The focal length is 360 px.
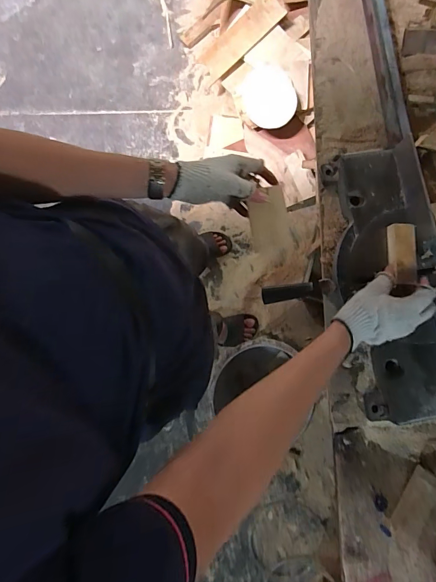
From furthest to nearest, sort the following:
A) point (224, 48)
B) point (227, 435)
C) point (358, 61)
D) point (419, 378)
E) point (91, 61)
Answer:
point (91, 61), point (224, 48), point (358, 61), point (419, 378), point (227, 435)

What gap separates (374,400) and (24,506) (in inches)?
20.31

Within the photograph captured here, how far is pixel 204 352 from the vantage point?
532mm

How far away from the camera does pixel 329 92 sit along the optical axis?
0.622 metres

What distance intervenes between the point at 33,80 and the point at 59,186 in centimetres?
140.1

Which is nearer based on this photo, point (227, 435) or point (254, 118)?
point (227, 435)

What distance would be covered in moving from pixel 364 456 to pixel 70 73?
166.9cm

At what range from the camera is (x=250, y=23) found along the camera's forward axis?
1200 mm

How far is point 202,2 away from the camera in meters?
1.347

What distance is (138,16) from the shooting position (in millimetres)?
1405

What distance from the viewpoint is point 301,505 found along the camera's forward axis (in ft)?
4.346

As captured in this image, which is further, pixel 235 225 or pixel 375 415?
pixel 235 225

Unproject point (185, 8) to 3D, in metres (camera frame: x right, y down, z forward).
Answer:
(-0.142, -1.241, 1.379)

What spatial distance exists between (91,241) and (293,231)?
3.457 feet

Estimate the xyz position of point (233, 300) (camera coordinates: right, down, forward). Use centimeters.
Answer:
(7.4, 1.4, 137.6)

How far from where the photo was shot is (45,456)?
25.2 cm

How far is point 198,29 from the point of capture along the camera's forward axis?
1.348 meters

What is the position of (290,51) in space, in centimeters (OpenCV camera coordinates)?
(27.3, -90.5, 116.5)

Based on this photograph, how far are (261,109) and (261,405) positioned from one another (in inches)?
45.53

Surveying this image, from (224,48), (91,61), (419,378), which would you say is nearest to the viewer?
(419,378)

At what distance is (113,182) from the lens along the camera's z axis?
1.501 ft

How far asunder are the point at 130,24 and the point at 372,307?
5.204 ft

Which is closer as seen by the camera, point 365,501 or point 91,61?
point 365,501
